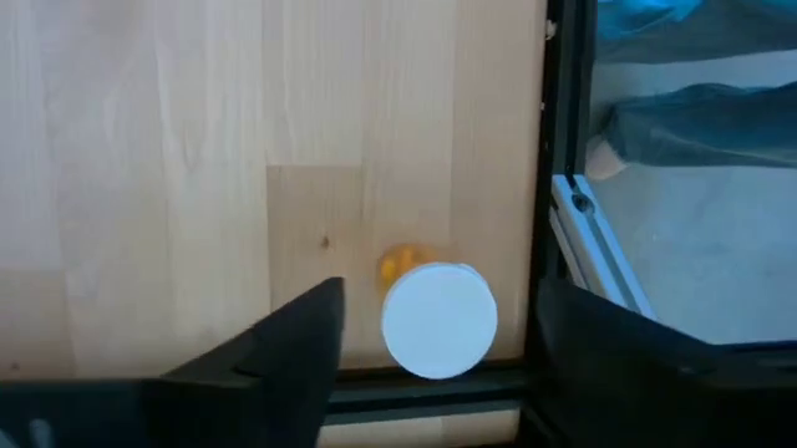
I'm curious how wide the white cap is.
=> Around 4.4 cm across.
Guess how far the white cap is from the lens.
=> I'd estimate 15.2 cm.
